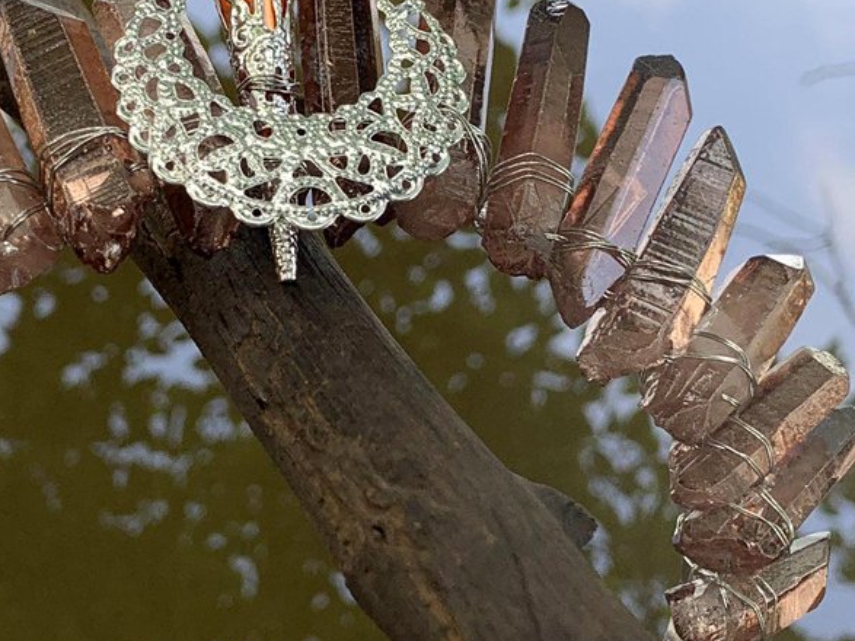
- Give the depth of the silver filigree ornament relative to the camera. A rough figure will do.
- 0.34 metres
